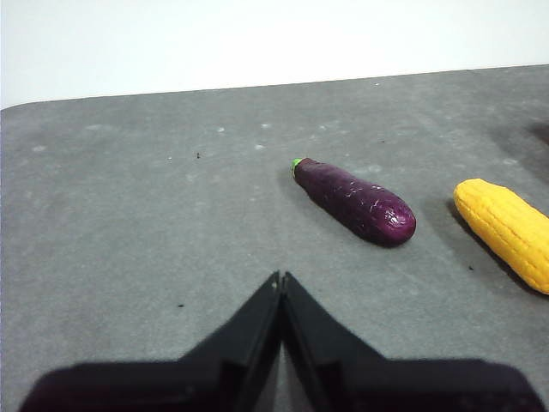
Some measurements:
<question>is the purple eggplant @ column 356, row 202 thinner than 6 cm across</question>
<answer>Yes</answer>
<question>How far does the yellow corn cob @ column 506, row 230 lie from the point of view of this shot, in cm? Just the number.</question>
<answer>29</answer>
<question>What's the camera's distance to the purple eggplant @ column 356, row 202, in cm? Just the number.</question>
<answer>33</answer>
